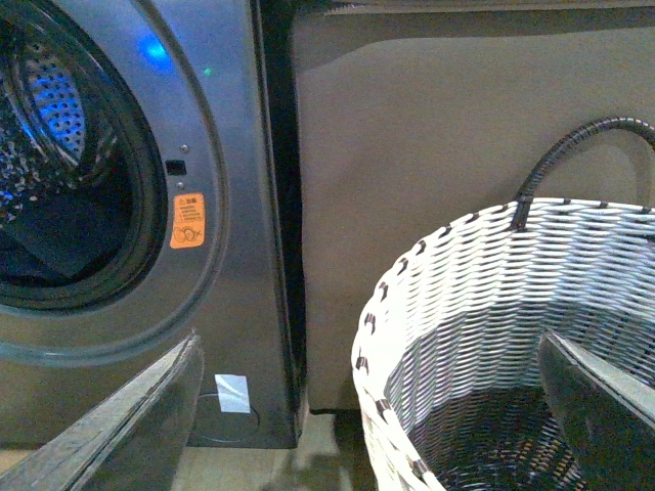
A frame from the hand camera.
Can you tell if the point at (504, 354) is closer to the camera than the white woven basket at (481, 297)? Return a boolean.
false
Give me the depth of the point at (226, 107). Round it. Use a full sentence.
The distance between the lens and the point at (226, 107) is 35 cm.
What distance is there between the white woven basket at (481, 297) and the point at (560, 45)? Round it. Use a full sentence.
Going straight from the white woven basket at (481, 297) to the point at (560, 45) covers 24 cm.
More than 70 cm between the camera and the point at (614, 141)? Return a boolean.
false
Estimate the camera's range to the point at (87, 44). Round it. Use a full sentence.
Measured from the camera, the point at (87, 44) is 33 cm away.
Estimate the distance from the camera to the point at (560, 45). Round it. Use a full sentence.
Along the camera's viewing axis, the point at (560, 45) is 33 cm out.
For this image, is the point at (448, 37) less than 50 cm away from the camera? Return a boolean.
true
